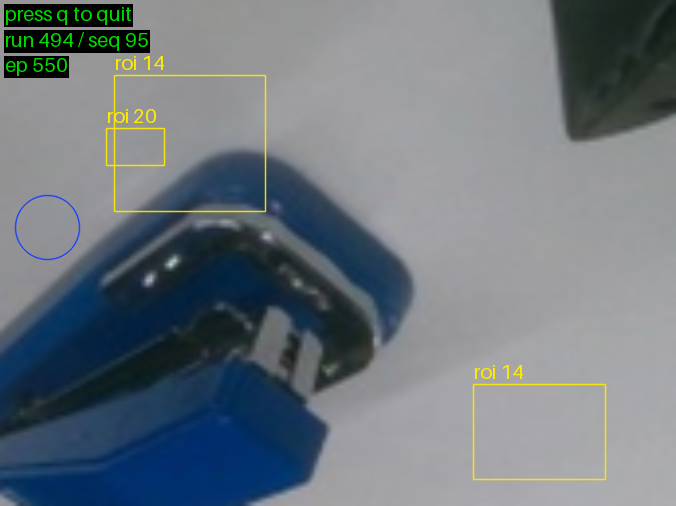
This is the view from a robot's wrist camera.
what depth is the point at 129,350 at 8.6 inches
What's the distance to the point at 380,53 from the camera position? 6.8 inches
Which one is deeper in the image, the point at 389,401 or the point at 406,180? the point at 389,401
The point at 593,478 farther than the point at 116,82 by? 2.4 inches
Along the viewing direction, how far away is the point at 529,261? 7.9 inches
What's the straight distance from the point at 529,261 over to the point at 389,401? 2.4 inches
